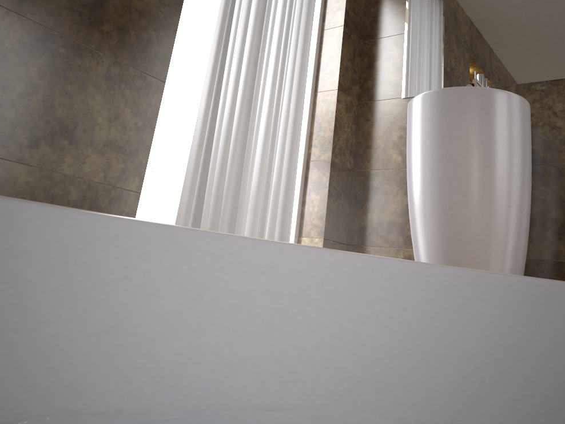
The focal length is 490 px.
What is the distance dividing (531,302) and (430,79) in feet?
6.43

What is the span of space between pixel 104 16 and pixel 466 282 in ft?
4.14

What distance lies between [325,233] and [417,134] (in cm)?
67

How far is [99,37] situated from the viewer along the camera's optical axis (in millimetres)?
1349

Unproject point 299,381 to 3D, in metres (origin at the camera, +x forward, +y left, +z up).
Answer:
(0.41, -0.01, -0.12)

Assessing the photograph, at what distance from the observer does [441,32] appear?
2276 mm

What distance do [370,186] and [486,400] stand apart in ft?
6.55

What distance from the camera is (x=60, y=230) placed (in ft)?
1.31

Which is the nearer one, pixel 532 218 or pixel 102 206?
pixel 102 206

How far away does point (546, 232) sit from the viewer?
6.30ft

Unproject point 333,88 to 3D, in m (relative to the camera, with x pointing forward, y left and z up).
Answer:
(2.38, -0.25, 0.60)

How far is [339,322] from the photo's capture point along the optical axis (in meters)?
0.46

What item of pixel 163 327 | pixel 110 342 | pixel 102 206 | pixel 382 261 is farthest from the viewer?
pixel 102 206

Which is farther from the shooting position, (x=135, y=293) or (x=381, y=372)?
(x=381, y=372)

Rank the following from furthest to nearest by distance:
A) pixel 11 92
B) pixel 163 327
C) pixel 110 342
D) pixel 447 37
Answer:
pixel 447 37, pixel 11 92, pixel 163 327, pixel 110 342

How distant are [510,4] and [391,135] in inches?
31.8

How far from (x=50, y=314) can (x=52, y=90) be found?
3.52 feet

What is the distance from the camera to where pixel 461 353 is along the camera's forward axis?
466 mm

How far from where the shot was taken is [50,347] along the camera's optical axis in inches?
13.8

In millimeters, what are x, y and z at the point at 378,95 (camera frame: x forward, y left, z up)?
(2453, -489, 581)

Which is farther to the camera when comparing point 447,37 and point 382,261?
point 447,37

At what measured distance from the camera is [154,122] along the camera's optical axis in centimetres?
152

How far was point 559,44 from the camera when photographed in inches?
76.7
